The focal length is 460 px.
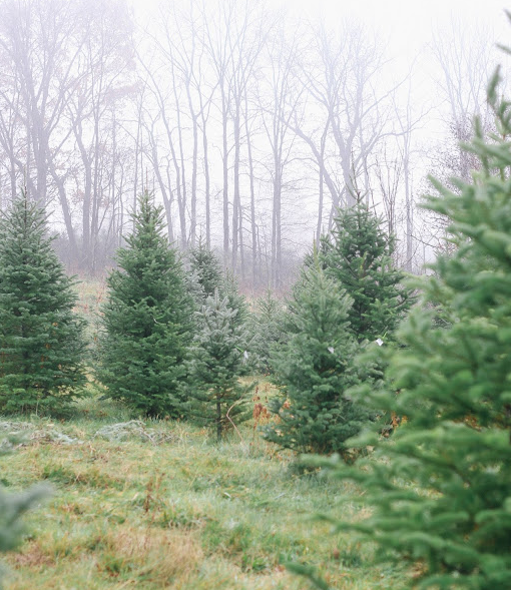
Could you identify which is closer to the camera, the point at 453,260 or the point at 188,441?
the point at 453,260

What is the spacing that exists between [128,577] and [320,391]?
2847 millimetres

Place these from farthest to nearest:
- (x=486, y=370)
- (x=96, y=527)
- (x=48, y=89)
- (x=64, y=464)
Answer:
(x=48, y=89), (x=64, y=464), (x=96, y=527), (x=486, y=370)

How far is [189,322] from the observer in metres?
9.22

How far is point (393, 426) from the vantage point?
6523 mm

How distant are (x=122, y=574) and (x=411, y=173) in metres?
34.4

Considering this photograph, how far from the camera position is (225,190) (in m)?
28.5

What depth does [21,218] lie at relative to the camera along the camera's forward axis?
850cm

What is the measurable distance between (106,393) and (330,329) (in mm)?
4784

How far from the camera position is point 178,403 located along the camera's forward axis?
7872 mm

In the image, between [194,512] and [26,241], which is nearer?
[194,512]

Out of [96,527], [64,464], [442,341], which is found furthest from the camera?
[64,464]

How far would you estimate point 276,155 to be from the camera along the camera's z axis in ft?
101

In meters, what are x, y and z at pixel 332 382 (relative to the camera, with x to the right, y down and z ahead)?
(0.94, 1.06, 5.65)

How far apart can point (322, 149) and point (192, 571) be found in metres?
30.1

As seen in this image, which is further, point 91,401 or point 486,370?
point 91,401

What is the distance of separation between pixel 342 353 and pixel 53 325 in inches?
208

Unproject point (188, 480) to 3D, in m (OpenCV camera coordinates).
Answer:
(-0.75, 2.10, 5.28)

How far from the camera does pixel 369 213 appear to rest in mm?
8237

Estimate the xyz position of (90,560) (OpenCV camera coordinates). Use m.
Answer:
(-1.16, 1.88, 3.31)

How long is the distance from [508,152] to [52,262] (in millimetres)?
7907

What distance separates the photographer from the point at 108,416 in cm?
853

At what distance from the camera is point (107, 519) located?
4019 mm
